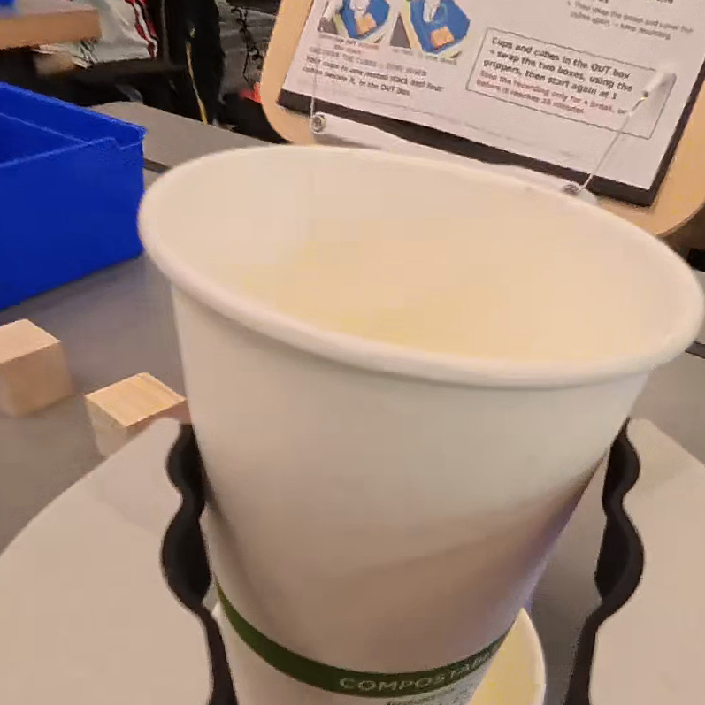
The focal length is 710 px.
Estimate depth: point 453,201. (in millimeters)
That's 153 millimetres.
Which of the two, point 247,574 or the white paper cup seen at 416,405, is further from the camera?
It's point 247,574.
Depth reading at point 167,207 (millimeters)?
About 113 millimetres.
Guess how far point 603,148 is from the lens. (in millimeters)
The depth is 466 millimetres.
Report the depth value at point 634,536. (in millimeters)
Roughly 90 millimetres.
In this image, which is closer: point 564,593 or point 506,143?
Point 564,593 is closer.
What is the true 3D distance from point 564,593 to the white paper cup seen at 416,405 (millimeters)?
Just about 299 millimetres.
